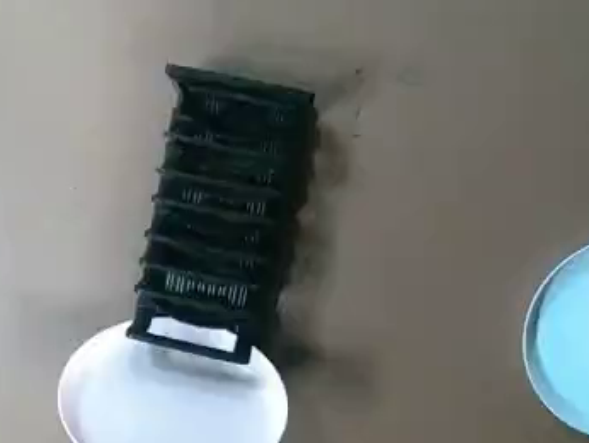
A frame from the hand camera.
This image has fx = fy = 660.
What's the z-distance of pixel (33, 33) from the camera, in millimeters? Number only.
594
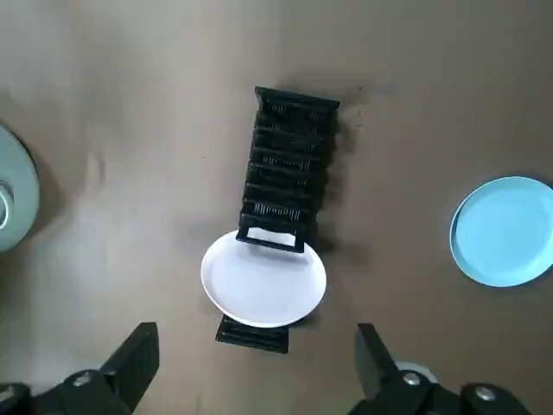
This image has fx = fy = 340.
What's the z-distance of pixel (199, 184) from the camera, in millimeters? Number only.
577
